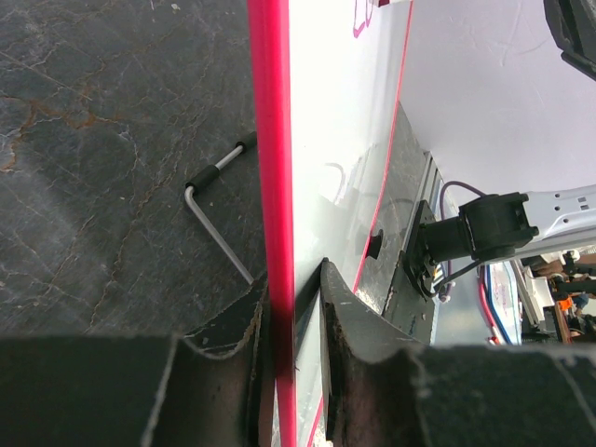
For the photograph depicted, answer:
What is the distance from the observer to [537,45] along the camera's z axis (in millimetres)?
636

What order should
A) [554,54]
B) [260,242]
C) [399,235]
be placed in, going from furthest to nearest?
[554,54], [399,235], [260,242]

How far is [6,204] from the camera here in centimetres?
15.6

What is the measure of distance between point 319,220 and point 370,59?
0.100 m

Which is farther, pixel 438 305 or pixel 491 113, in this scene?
pixel 491 113

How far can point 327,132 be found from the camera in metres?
0.121

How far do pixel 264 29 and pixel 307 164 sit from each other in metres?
0.045

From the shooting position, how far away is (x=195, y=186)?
0.791ft

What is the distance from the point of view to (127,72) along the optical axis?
0.224m

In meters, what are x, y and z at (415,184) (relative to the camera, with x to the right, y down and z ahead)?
(0.202, -0.072, 0.660)

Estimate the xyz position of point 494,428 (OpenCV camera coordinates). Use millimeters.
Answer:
(16, 17, 30)

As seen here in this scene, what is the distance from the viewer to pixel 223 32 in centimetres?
31.5

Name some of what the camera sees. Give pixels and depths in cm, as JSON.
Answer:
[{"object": "bent metal rod", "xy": [210, 225], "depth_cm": 24.4}]

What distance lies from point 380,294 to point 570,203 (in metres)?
0.273

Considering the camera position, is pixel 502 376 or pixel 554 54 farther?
pixel 554 54

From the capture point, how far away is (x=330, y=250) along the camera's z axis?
0.550 ft

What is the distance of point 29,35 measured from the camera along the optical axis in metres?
0.183

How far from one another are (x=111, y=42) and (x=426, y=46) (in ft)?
2.084
